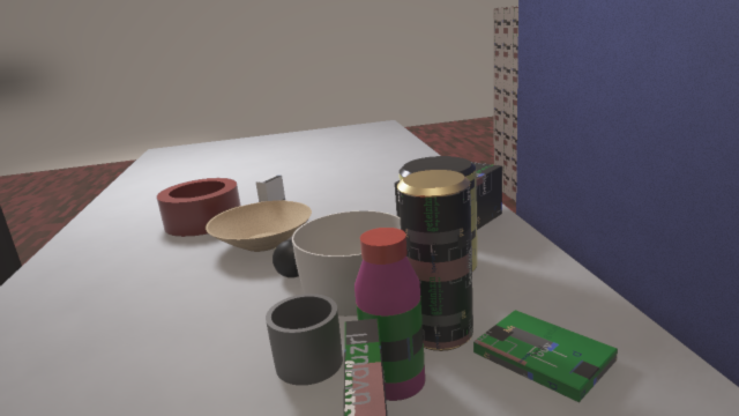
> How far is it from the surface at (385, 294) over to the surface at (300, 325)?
11.7 cm.
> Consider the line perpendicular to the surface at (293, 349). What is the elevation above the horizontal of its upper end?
1 degree.
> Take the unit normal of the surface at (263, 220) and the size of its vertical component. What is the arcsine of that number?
52 degrees.
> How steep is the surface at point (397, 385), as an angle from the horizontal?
89 degrees.
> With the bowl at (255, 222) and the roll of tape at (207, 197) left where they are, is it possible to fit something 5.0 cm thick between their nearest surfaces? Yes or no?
No.
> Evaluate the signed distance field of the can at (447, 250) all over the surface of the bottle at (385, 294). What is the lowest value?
1.7 cm.
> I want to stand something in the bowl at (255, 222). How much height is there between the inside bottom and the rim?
3.0 cm.
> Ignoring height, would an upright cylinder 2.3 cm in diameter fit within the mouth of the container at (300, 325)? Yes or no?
Yes.
